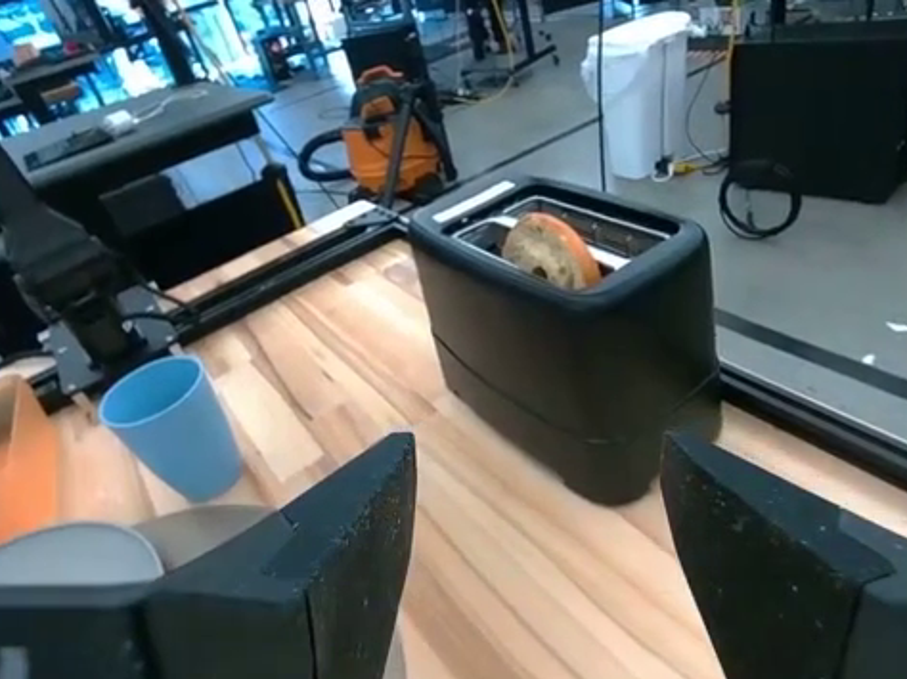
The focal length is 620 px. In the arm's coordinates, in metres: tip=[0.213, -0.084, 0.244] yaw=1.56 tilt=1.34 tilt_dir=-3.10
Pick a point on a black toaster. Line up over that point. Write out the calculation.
Black toaster: at (559, 362)
Going straight down, the gripper lands: below the image
Gap right in the image ~ 0.002 m
Gap up in the image ~ 0.220 m
Image right, in the arm's axes = (cos(yaw), sin(yaw)) = (cos(1.56), sin(1.56)) = (0.011, 1.000)
Image up, in the arm's axes = (-sin(yaw), cos(yaw)) = (-1.000, 0.011)
Move = gap right * image right + gap up * image up = 0.002 * (0.011, 1.000) + 0.220 * (-1.000, 0.011) = (-0.220, 0.004) m
Goal = tip + move = (0.213, -0.084) + (-0.220, 0.004) = (-0.007, -0.080) m
Distance to move = sqrt((-0.220)**2 + 0.004**2) = 0.220 m
Lined up before the move (within 0.02 m)? 0.220 >= 0.02, so no
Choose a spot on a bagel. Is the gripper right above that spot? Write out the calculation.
Bagel: at (552, 249)
Going straight down, the gripper lands: below the image
Gap right in the image ~ 0.009 m
Gap up in the image ~ 0.267 m
Image right, in the arm's axes = (cos(yaw), sin(yaw)) = (cos(1.56), sin(1.56)) = (0.011, 1.000)
Image up, in the arm's axes = (-sin(yaw), cos(yaw)) = (-1.000, 0.011)
Move = gap right * image right + gap up * image up = 0.009 * (0.011, 1.000) + 0.267 * (-1.000, 0.011) = (-0.267, 0.012) m
Goal = tip + move = (0.213, -0.084) + (-0.267, 0.012) = (-0.054, -0.072) m
Distance to move = sqrt((-0.267)**2 + 0.012**2) = 0.267 m
Lined up (within 0.02 m)? 0.267 >= 0.02, so no
